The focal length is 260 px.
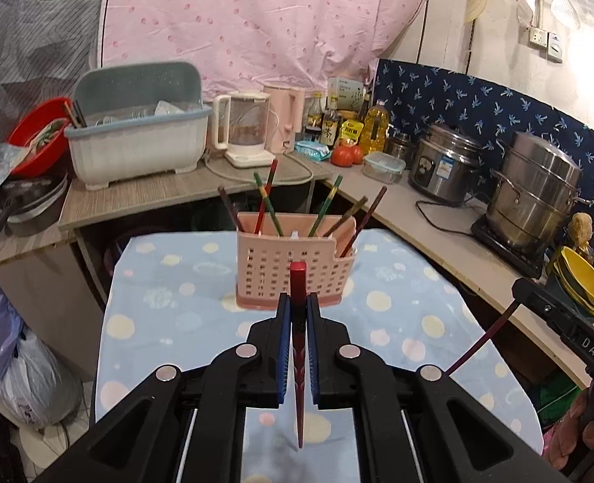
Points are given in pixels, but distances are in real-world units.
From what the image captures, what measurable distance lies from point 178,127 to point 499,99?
3.761 ft

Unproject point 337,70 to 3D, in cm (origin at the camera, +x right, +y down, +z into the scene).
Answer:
(19.7, -82.6, 107.1)

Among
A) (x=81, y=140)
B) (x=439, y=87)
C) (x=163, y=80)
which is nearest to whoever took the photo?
(x=81, y=140)

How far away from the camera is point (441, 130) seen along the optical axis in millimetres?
743

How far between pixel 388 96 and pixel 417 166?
1.848ft

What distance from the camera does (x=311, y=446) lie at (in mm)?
247

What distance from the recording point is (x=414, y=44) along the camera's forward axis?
3.204 feet

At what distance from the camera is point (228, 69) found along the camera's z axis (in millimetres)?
769

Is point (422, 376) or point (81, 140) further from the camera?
point (81, 140)

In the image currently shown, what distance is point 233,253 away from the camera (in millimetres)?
525

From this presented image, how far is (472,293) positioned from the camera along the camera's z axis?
0.53m

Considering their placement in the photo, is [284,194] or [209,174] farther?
[284,194]

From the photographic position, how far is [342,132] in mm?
1075

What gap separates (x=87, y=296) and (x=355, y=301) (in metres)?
0.74

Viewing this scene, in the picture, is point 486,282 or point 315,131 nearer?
point 486,282

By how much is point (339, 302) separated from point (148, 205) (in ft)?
1.51

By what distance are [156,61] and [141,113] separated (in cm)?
16.7

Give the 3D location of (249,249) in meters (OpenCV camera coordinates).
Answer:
(-0.065, 0.011, 0.356)

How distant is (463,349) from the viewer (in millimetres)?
384

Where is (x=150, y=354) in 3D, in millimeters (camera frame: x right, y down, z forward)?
(-208, 163, 308)

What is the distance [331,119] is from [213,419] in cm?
118.4

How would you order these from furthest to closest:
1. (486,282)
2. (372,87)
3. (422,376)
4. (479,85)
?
(372,87) > (479,85) > (486,282) > (422,376)

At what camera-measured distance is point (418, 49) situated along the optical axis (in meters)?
0.98
